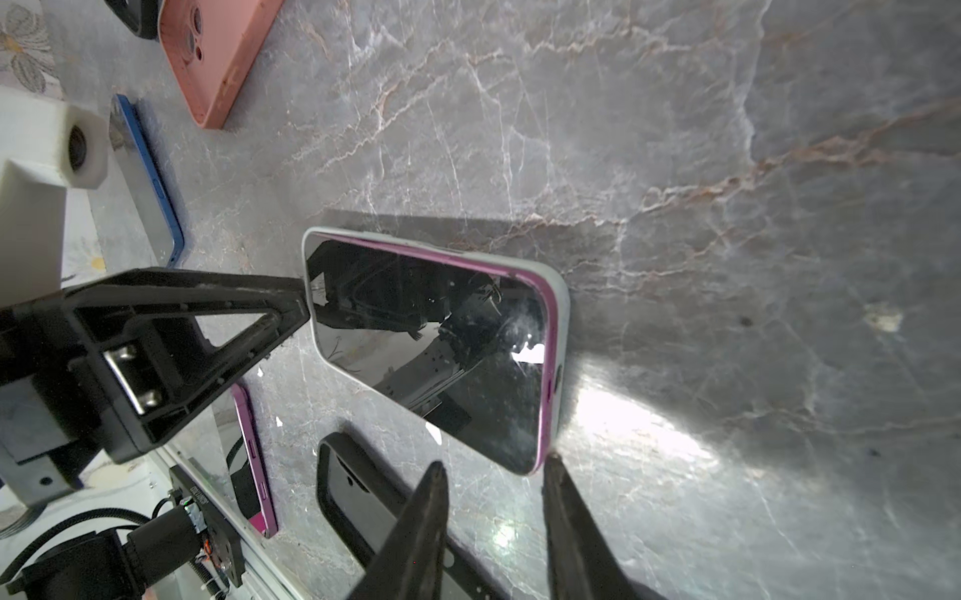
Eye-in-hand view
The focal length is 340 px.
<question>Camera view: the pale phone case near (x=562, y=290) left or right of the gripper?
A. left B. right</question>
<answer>B. right</answer>
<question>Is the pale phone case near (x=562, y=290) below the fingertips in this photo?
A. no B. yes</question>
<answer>A. no</answer>
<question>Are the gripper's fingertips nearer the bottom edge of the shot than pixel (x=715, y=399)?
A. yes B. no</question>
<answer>A. yes</answer>
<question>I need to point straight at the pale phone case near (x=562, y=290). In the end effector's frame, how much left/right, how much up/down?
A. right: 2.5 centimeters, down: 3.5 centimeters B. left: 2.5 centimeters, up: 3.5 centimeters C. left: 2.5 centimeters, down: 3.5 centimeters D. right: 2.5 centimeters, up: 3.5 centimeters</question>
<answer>D. right: 2.5 centimeters, up: 3.5 centimeters</answer>
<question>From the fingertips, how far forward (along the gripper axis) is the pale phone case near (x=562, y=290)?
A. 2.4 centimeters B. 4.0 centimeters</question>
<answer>B. 4.0 centimeters</answer>
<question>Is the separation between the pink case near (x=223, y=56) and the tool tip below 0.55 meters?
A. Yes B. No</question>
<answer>A. Yes</answer>
